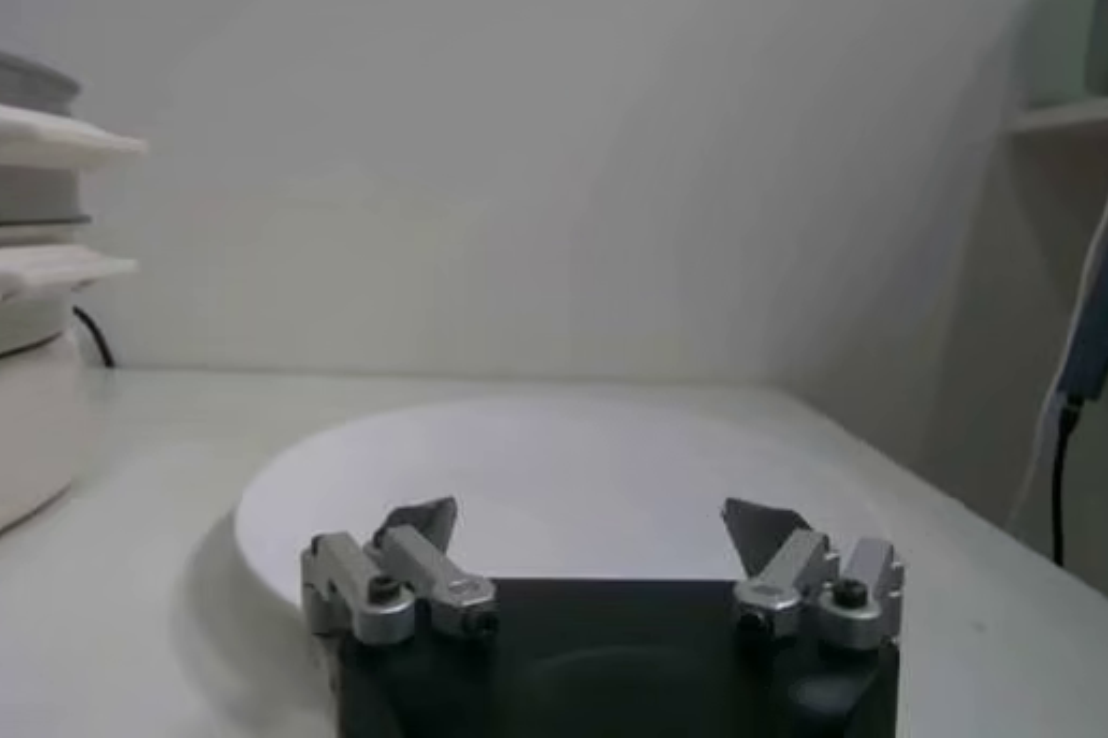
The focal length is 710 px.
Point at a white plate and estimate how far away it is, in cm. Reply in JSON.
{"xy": [587, 481], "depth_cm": 44.5}
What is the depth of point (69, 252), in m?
0.338
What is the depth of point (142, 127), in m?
0.619
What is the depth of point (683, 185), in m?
0.680
